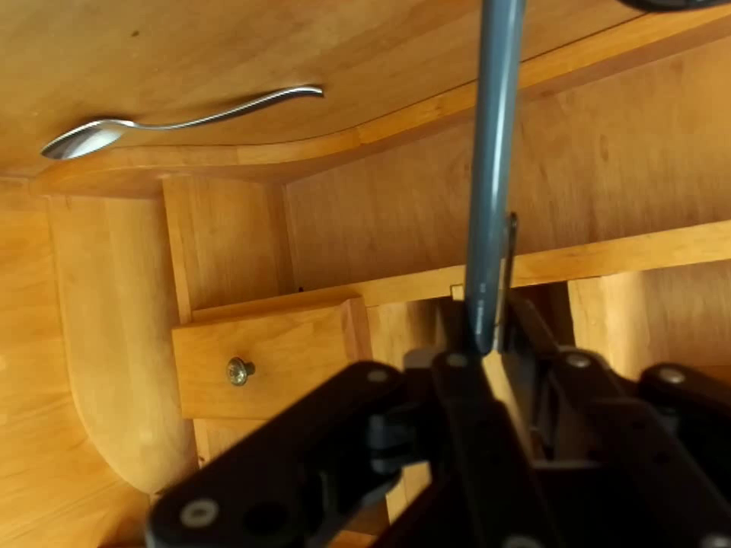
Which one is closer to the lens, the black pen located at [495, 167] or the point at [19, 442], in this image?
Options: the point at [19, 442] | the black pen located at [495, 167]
the black pen located at [495, 167]
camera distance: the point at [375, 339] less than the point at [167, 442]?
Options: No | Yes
Yes
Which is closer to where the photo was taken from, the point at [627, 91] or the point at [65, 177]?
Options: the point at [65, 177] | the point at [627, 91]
the point at [627, 91]
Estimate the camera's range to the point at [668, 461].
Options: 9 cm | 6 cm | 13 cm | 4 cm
9 cm
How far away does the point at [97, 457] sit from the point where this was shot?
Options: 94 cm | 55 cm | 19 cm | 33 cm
55 cm
